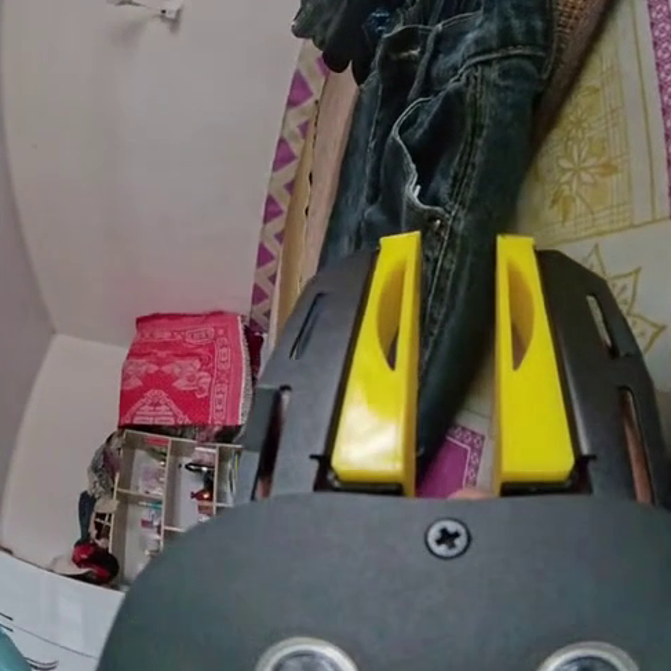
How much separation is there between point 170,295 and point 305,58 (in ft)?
10.071

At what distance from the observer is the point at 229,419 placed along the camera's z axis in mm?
4276

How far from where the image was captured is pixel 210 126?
293.7cm

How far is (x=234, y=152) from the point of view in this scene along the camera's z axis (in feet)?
10.245

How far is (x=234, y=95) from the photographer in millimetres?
2735

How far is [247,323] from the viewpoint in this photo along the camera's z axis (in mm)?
4859

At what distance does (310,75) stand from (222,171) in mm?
1176

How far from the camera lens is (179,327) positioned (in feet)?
15.595

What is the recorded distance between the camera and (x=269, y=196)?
3451 mm

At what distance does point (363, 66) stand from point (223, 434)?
13.993 feet

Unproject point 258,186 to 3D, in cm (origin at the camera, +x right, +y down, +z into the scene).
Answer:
(-74.6, -128.0, 337.6)

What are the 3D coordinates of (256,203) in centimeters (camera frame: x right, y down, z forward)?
(-77.0, -117.0, 351.4)

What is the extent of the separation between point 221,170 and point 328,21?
9.432ft

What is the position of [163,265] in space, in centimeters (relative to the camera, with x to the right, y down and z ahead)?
(-190.5, -65.8, 414.2)

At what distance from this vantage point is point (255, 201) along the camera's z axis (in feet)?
11.490

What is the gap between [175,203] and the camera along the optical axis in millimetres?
3533
